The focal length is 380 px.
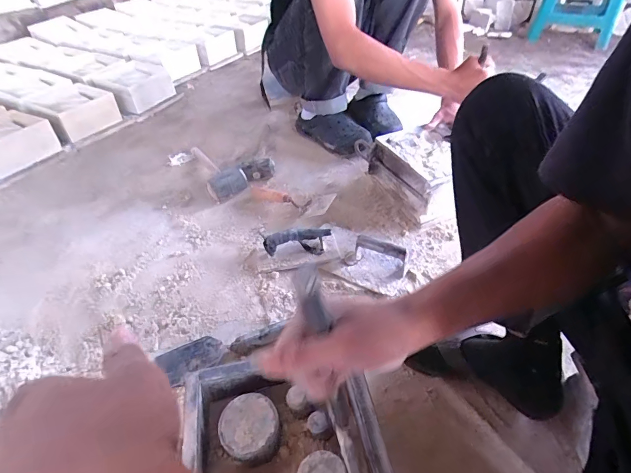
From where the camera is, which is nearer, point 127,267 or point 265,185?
point 127,267

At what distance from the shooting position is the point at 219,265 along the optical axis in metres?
0.83

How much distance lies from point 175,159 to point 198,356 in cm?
65.2

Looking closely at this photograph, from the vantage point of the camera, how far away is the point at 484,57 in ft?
2.65

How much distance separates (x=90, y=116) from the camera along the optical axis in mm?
1168

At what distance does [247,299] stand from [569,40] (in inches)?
91.38

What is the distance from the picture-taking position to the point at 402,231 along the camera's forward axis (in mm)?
895

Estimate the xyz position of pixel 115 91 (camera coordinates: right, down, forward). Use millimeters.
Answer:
(-660, -479, 1240)

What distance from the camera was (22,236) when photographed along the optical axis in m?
0.83

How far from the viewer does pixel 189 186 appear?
3.342ft

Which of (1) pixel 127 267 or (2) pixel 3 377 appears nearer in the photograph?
(2) pixel 3 377

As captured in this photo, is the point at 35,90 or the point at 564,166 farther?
the point at 35,90

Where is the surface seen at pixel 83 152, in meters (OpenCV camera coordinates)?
(-0.700, -0.254, 1.135)

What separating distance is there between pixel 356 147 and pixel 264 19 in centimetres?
131.8

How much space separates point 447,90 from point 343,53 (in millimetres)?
250

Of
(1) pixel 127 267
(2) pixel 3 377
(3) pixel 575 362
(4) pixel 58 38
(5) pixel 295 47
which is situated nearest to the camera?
(3) pixel 575 362

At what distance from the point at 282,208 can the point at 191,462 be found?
0.61 meters

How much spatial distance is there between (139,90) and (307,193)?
2.328 ft

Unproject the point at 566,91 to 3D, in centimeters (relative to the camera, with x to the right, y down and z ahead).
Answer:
(103.3, -59.7, 154.5)

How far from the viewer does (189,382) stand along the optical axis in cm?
51.1

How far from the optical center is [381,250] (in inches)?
30.09

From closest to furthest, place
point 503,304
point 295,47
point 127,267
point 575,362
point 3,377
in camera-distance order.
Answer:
point 503,304 < point 575,362 < point 3,377 < point 127,267 < point 295,47

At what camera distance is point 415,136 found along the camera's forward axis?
96.9 centimetres
